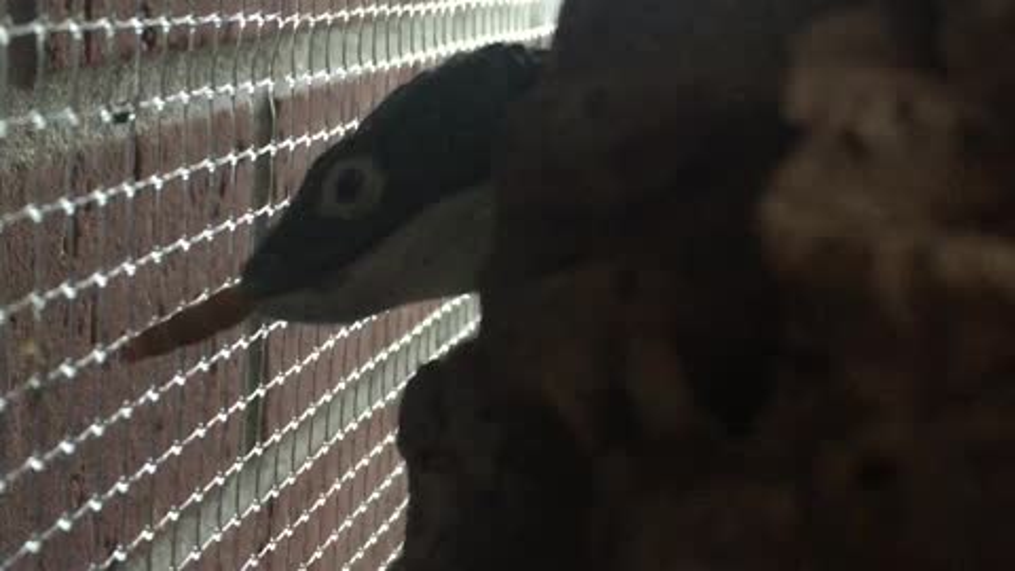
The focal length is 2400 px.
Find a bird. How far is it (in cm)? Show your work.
Position in the image: (396, 197)
Opposite edges: (282, 320), (538, 47)
Apparent size = sqrt((538 - 282)^2 + (320 - 47)^2) = 374 px
True size: about 5.2 cm
Depth = focal length * true size / apparent size = 2400 * 5.2 / 374 = 33.4 cm
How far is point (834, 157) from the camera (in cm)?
26.9
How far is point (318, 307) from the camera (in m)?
0.339
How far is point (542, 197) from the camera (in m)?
0.294
